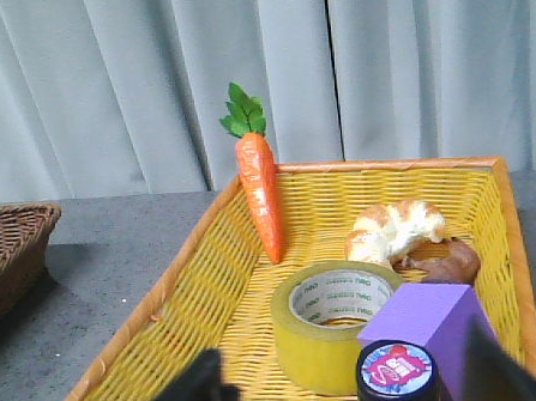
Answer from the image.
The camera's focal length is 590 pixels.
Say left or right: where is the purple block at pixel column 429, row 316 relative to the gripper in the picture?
right

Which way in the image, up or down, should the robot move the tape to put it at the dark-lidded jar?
down

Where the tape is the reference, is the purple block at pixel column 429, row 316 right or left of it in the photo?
right

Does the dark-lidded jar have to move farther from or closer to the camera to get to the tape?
farther

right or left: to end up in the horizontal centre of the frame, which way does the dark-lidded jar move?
left

